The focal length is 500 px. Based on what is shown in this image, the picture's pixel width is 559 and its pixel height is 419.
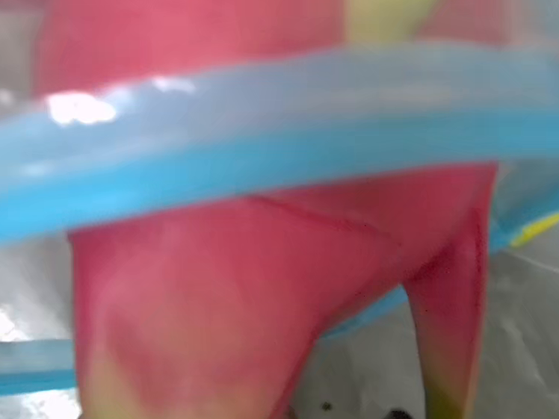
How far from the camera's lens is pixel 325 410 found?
0.522 ft

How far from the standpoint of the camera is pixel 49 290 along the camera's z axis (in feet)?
0.511

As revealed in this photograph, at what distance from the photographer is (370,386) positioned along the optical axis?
16.1 cm

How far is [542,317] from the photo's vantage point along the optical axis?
16.9 centimetres

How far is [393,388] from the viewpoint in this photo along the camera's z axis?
0.162 metres
